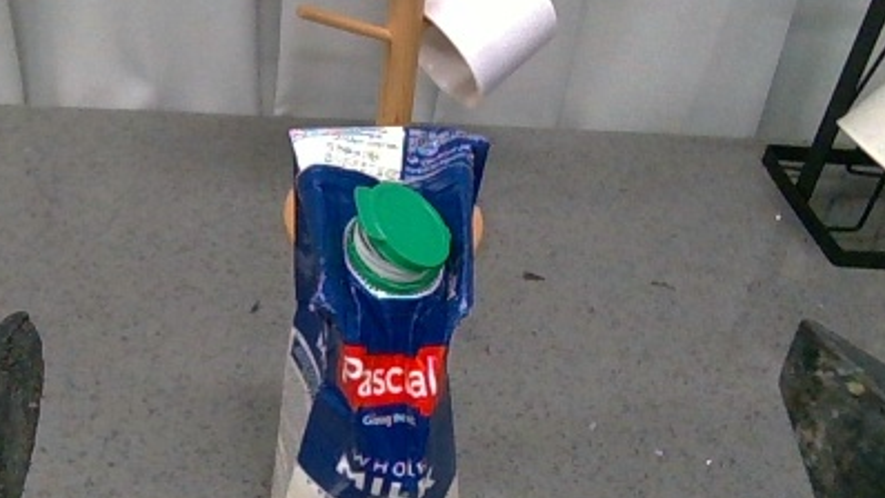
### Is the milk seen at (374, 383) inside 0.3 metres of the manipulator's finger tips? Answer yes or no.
Yes

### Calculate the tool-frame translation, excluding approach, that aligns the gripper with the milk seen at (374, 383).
Right: 0.005 metres; down: 0.113 metres

